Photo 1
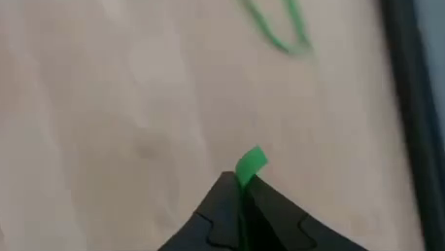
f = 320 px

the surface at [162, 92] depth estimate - 21.1 cm.
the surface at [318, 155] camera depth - 23.8 cm.
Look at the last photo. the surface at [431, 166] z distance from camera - 24.7 cm.
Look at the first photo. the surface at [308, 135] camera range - 23.6 cm.
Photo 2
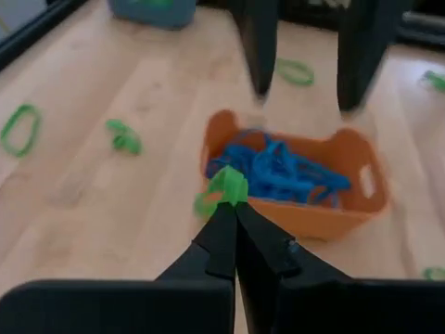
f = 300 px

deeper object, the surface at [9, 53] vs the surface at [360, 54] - The surface at [9, 53].
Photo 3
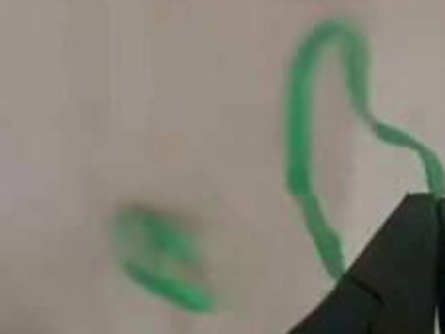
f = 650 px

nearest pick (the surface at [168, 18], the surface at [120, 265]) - The surface at [168, 18].
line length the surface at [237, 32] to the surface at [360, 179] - 7.1 cm.
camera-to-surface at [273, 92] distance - 23.6 cm.
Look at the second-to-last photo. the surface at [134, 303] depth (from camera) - 3.4 cm.
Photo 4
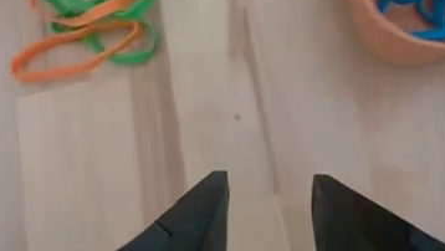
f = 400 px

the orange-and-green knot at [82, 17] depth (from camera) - 22.6 cm.
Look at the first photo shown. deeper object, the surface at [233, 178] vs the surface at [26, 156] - The surface at [26, 156].
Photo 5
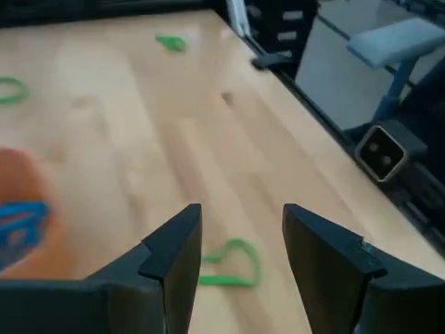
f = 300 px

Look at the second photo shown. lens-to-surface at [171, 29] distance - 49.2 cm.
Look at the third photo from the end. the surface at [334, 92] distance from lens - 22.9 cm.
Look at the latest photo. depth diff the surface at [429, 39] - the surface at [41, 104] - 32.5 cm.
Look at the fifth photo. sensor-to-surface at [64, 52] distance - 41.4 cm.
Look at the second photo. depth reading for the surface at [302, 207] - 23.0 cm.
